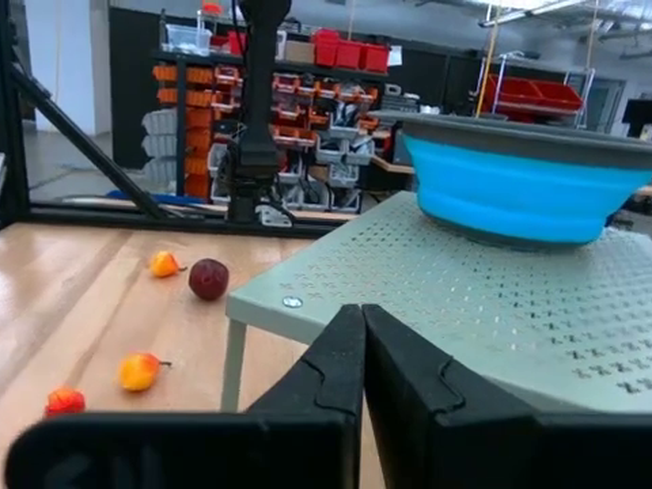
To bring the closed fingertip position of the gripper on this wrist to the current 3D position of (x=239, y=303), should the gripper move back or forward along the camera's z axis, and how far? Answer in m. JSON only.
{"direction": "forward", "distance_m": 0.085}

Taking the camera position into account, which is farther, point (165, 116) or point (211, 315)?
point (165, 116)

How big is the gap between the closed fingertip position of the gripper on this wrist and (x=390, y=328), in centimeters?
2.0

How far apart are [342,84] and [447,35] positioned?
9.786 feet

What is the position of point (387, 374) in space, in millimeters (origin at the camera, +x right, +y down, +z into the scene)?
(11, 23, 78)

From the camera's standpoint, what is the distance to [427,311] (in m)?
0.199

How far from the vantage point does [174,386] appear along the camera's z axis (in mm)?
358

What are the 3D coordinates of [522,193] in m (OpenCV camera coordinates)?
(0.124, -0.032, 0.280)

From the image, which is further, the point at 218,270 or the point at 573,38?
the point at 573,38

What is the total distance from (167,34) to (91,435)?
3.071 meters

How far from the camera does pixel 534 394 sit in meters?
0.152

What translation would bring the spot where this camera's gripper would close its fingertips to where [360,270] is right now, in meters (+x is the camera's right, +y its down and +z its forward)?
(0.011, -0.005, 0.129)

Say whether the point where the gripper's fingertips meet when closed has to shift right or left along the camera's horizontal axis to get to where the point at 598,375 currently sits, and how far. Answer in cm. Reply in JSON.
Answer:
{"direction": "right", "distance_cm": 9.4}

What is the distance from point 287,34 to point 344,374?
2.462 m

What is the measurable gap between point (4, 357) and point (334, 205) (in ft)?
6.933

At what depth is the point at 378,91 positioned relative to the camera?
7.685ft

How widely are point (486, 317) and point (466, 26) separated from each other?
5242 millimetres

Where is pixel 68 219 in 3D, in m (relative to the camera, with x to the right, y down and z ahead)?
(-0.413, -0.040, 0.690)

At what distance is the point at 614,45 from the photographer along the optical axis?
186.73 inches

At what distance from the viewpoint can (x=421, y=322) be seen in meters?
0.188

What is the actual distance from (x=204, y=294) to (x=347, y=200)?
1.973 meters

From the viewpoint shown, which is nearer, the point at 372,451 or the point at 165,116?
the point at 372,451

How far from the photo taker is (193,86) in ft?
8.290

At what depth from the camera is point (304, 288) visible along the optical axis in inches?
8.27

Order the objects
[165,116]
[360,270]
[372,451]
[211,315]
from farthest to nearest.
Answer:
[165,116], [211,315], [372,451], [360,270]

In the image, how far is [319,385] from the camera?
65 mm

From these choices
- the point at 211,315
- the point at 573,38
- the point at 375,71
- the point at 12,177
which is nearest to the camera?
the point at 211,315
